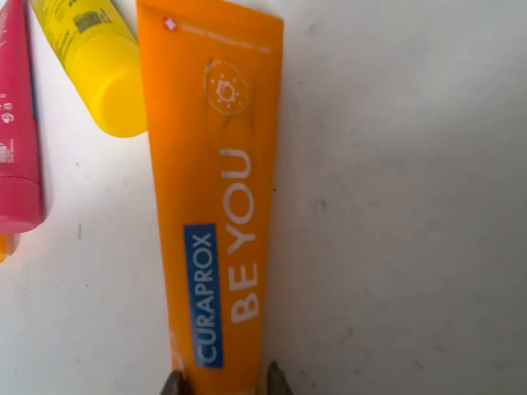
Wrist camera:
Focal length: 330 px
1. If I tell a helper to swap the yellow tube at (85, 27) with the orange Curaprox toothpaste tube at (212, 215), in which direction would they carry the yellow tube at (85, 27) across the image, left or right?
right
2. For the shortest reach from an image edge to the yellow tube at (85, 27), should the arm enter from the right or left edge?
left
3. If someone said the orange Curaprox toothpaste tube at (212, 215) is nearer the camera than the yellow tube at (85, 27), would they be right or wrong?
right
4. If a ripple spread out evenly in all directions from the camera, which object would it pass first, the yellow tube at (85, 27) or the orange Curaprox toothpaste tube at (212, 215)?
the orange Curaprox toothpaste tube
